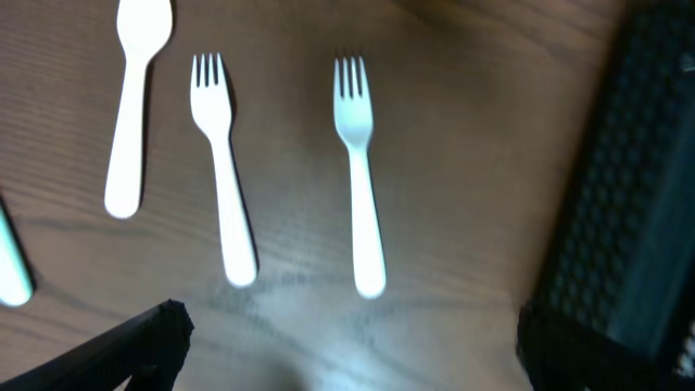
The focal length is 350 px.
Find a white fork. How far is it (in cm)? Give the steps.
Position in the image: (211, 108)
Endpoints: (201, 56), (246, 284)
Size in the image = √((246 − 201)² + (284 − 56)²) = 232 px
Real size ≈ 15.9 cm
Depth = focal length × real size ÷ size in the image = 350 × 15.9 ÷ 232 = 24.0 cm
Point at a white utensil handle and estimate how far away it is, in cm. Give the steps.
Position in the image: (367, 251)
Endpoints: (360, 150), (371, 298)
Size in the image = √((371 − 360)² + (298 − 150)²) = 148 px
Real size ≈ 10.6 cm
Depth = focal length × real size ÷ size in the image = 350 × 10.6 ÷ 148 = 25.1 cm
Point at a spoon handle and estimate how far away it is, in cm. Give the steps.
Position in the image: (124, 177)
Endpoints: (120, 217), (136, 62)
Size in the image = √((136 − 120)² + (217 − 62)²) = 156 px
Real size ≈ 10.5 cm
Depth = focal length × real size ÷ size in the image = 350 × 10.5 ÷ 156 = 23.6 cm
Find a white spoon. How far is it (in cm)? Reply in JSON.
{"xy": [143, 22], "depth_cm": 22.5}
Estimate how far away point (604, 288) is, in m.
0.190
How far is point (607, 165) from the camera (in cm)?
21.1
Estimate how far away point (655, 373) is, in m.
0.059
